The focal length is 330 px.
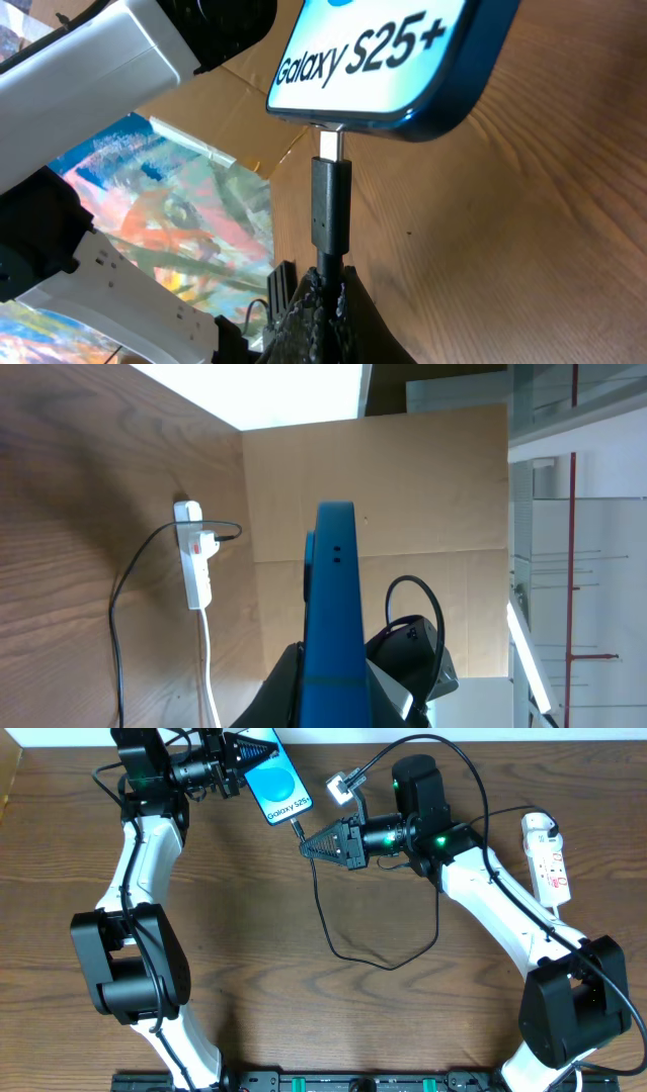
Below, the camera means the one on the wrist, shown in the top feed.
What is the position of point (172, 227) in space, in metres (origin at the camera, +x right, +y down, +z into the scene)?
(-0.461, 0.148, 1.017)

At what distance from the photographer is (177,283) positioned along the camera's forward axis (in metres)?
1.177

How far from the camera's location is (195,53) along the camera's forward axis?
0.641 ft

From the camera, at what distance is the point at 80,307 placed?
0.887ft

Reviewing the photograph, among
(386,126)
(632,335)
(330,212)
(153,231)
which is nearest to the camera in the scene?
(386,126)

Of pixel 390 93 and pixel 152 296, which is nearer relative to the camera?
pixel 390 93

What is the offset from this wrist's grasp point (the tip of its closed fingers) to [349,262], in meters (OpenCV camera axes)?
(0.044, 0.090, 0.404)

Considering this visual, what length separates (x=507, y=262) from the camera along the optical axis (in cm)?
31.5

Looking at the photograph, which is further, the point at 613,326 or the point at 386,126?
the point at 613,326

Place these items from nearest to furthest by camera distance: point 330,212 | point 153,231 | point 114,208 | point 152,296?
1. point 330,212
2. point 152,296
3. point 114,208
4. point 153,231

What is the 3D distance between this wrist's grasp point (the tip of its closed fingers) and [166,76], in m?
0.171

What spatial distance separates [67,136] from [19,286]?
124 millimetres

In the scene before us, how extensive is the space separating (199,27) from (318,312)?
0.583ft

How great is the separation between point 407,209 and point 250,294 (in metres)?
0.989

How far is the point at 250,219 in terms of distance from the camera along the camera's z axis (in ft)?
3.424

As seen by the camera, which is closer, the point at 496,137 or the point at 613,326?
the point at 613,326

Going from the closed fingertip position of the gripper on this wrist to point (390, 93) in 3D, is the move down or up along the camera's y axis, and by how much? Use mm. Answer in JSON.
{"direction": "up", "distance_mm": 51}

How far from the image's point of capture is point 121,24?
17.8cm

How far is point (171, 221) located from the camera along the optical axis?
0.999 metres

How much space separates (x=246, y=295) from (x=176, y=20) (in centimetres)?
123.0

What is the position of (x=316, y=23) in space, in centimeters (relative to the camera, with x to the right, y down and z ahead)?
(-0.1, -4.7, 9.7)

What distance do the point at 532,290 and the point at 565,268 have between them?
3.2cm

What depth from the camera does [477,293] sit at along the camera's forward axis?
1.067 ft

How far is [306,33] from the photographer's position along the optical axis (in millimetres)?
101

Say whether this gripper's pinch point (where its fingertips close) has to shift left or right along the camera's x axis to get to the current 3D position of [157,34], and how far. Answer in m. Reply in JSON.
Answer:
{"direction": "left", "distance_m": 0.091}

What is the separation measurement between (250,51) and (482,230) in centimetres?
60.1

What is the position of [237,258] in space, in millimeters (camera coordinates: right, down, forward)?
(-287, 271, 1142)
